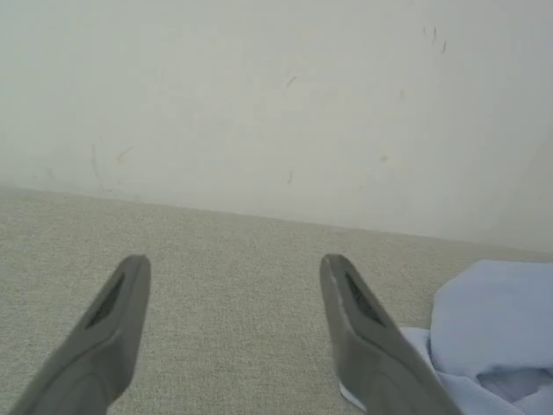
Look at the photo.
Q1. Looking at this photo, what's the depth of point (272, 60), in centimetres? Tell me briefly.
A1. Point (272, 60) is at a depth of 53.0 cm.

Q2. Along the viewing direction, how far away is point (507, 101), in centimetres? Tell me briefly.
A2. The range from the camera to point (507, 101) is 59.8 cm.

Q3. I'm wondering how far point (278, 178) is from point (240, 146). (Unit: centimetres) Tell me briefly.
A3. The distance from point (240, 146) to point (278, 178) is 7.1 cm.

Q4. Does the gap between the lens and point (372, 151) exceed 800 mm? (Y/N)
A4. N

